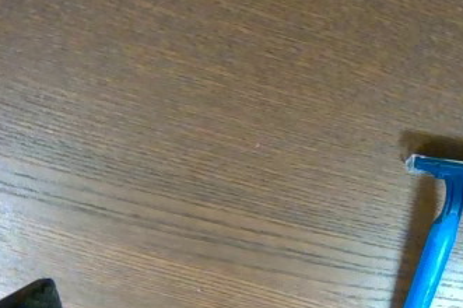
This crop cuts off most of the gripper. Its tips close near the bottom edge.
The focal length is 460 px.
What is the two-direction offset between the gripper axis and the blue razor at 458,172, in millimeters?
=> 78 millimeters right and 30 millimeters down
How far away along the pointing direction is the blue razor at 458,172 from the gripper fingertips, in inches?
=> 4.2 inches
